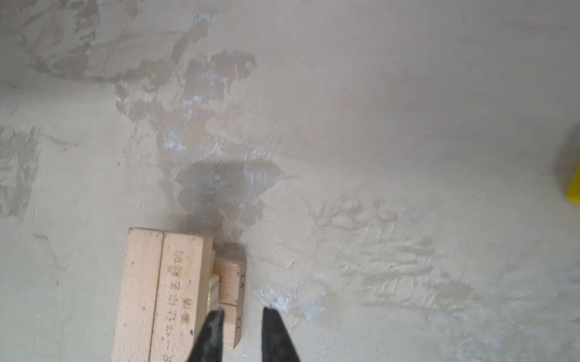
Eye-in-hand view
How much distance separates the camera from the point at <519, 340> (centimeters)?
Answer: 20.1 cm
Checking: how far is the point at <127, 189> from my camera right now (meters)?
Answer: 0.244 m
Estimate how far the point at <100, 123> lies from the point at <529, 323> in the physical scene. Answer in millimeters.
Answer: 321 mm
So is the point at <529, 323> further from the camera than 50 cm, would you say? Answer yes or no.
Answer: no
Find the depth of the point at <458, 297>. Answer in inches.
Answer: 8.1 in
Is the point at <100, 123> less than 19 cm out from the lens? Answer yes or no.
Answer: no
